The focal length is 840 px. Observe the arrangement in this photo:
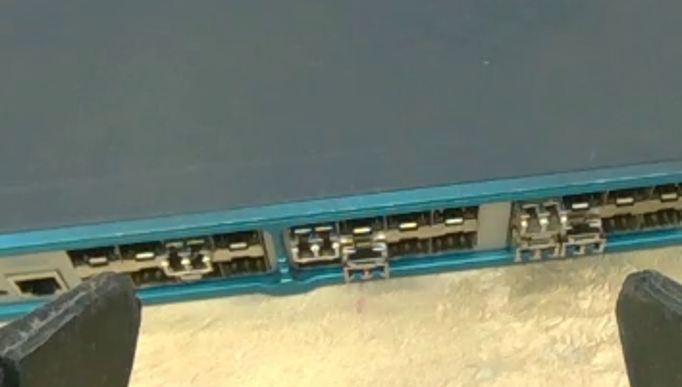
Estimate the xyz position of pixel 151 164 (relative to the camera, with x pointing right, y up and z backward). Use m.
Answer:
(-0.057, 0.009, -0.257)

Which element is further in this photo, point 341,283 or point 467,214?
point 341,283

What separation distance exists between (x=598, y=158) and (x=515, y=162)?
25 millimetres

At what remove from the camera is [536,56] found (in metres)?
0.274

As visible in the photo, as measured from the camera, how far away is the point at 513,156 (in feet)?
0.815

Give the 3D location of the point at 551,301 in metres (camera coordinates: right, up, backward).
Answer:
(0.068, -0.035, -0.265)

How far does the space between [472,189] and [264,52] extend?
3.51 inches

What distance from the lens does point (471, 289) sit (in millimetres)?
270

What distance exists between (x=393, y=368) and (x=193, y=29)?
5.32 inches

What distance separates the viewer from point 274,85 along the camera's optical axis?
0.274m

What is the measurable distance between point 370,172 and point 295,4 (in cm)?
8.2

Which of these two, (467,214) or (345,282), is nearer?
(467,214)

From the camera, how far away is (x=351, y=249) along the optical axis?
25.5cm

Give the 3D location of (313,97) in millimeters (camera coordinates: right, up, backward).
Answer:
(-9, 31, -270)

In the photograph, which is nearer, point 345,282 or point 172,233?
point 172,233

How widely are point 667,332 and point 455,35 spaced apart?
181mm

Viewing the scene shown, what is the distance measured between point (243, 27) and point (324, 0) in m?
0.031

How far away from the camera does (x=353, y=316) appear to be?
26.7 centimetres

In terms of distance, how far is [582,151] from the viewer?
0.814 feet

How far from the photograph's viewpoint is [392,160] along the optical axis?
0.250 metres

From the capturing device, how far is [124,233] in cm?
24.3
